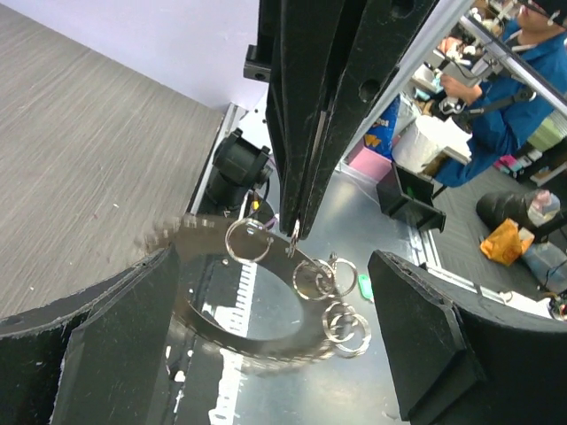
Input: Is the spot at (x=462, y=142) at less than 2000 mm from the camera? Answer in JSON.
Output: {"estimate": true}
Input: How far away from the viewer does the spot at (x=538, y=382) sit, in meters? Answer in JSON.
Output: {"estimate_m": 0.058}
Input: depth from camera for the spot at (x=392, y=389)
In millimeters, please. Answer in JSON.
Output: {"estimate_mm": 547}
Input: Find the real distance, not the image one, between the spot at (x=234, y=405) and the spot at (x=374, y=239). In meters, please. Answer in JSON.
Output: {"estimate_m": 0.469}
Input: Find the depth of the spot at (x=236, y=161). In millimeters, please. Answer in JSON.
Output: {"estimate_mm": 505}
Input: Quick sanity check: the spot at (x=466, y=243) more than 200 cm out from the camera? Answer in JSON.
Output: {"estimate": true}
